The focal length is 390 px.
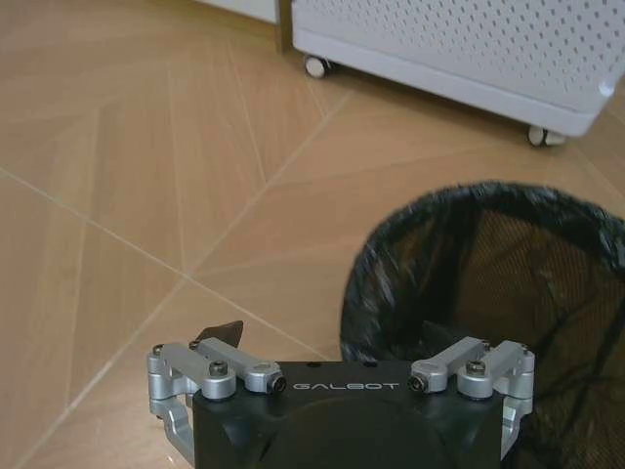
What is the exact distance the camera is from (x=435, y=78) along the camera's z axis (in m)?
0.67

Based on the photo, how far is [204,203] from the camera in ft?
2.01

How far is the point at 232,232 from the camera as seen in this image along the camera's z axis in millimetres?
584

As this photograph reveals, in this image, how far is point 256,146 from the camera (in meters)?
0.69

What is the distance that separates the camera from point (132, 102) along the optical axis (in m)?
0.75

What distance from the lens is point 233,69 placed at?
0.81 m

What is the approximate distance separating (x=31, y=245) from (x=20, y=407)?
9.29 inches

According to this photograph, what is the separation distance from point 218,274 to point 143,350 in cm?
13.6

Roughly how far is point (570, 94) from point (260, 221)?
1.682 ft

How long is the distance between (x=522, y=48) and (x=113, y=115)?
71.0 cm

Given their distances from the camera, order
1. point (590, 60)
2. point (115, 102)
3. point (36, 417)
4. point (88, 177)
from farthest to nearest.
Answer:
point (115, 102) > point (88, 177) > point (590, 60) > point (36, 417)

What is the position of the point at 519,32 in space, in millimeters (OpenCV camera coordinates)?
(297, -302, 553)

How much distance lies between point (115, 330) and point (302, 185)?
34.7 centimetres

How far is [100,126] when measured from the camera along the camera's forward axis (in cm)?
70.5

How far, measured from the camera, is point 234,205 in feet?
2.00

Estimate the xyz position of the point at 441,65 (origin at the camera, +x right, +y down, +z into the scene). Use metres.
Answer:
(0.215, -0.294, 0.645)

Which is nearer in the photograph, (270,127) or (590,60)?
(590,60)

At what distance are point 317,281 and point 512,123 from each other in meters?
0.51

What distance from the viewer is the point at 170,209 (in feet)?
1.99

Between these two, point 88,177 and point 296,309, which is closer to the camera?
point 296,309

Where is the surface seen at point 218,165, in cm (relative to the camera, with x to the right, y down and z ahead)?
(-16.5, -12.7, 65.7)

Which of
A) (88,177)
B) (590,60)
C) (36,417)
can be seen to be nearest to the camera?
(36,417)

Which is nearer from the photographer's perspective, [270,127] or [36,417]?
[36,417]
